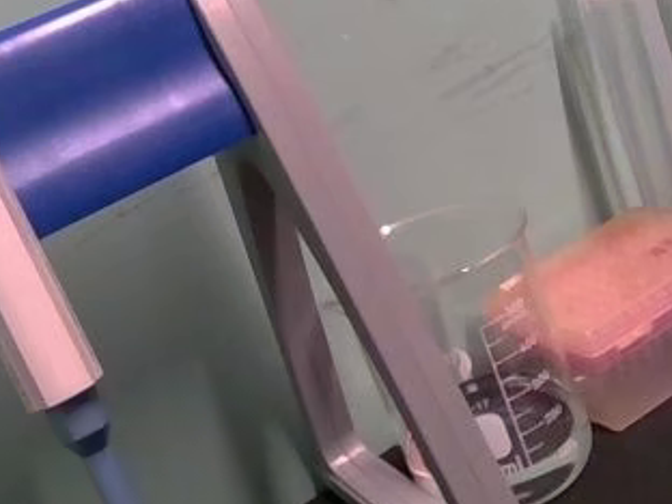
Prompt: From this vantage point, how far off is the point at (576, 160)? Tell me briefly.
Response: The depth of the point at (576, 160) is 54.9 cm.

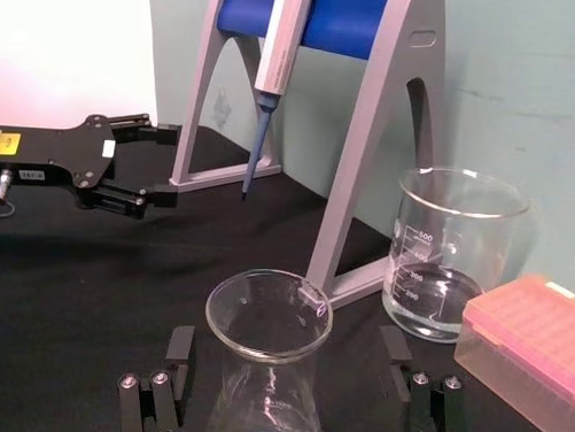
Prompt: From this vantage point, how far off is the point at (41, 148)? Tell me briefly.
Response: The depth of the point at (41, 148) is 34.0 cm.

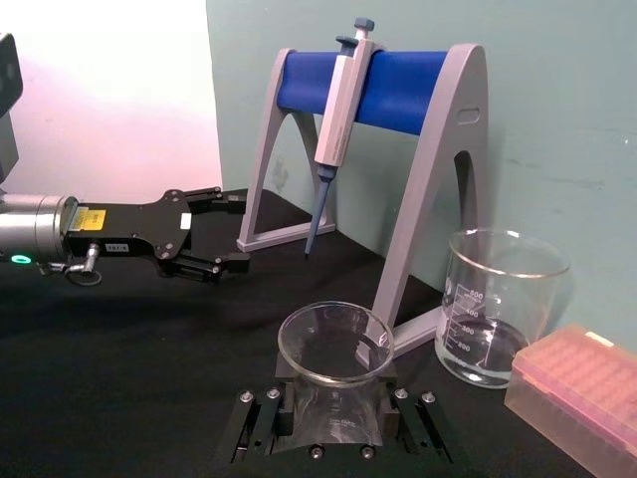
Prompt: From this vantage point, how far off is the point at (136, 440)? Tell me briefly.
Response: The depth of the point at (136, 440) is 28.7 cm.

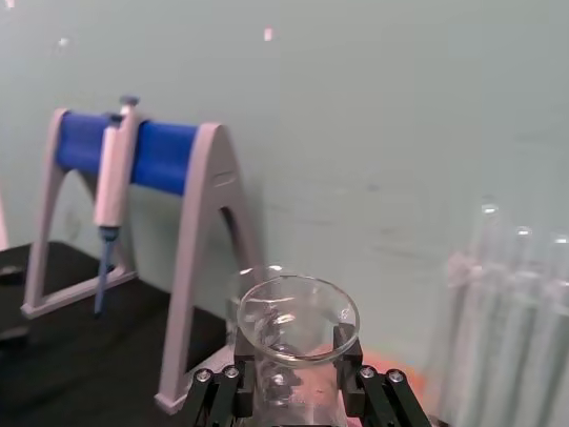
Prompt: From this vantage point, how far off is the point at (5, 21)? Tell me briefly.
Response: The depth of the point at (5, 21) is 76.3 cm.

